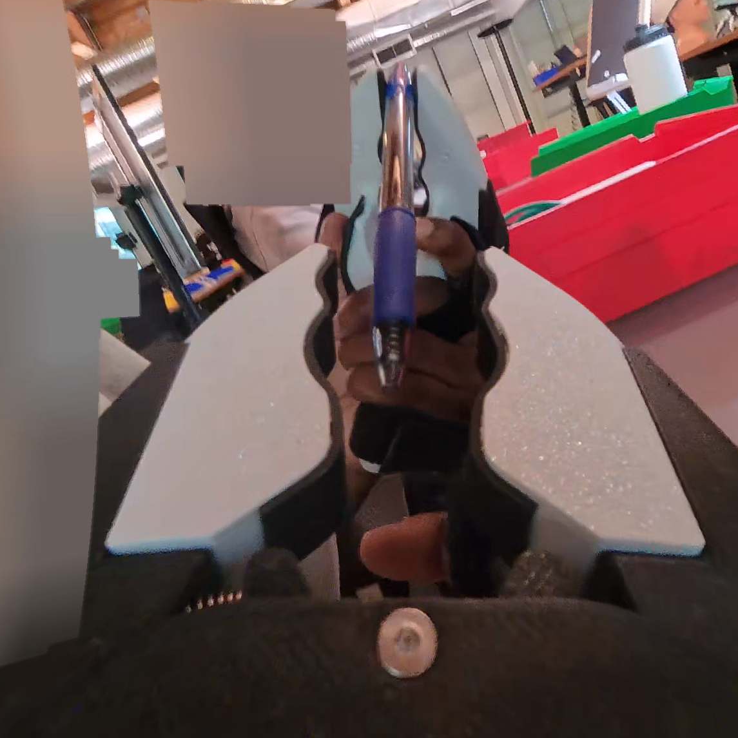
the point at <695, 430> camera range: 7.7 cm.
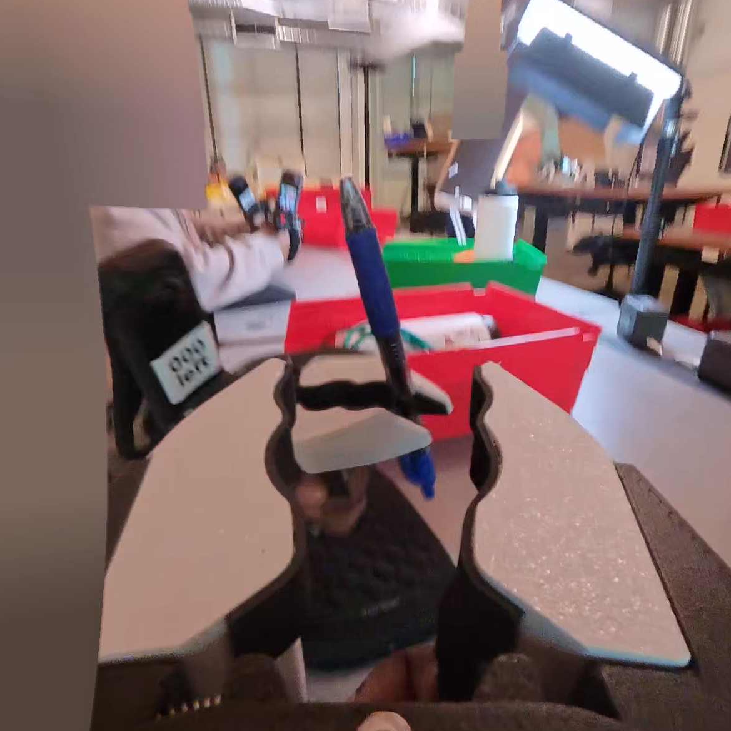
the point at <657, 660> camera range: 5.8 cm.
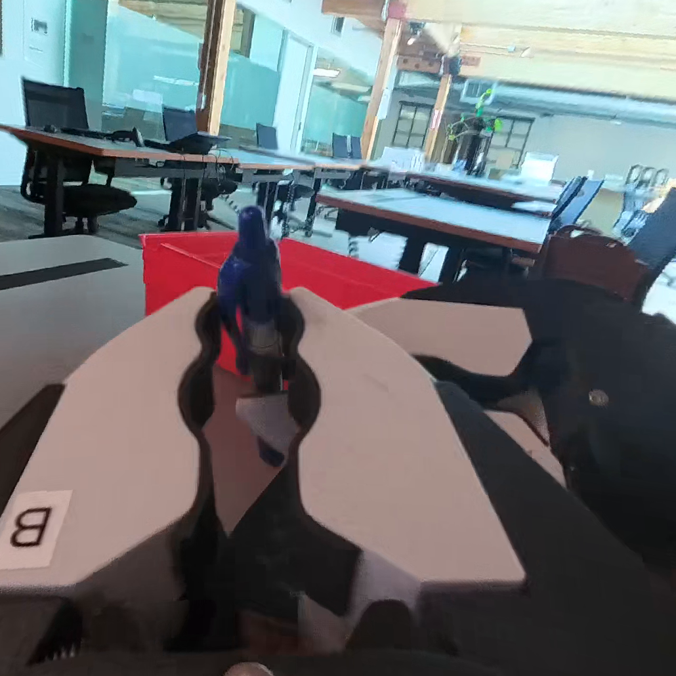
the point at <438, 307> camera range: 17.8 cm.
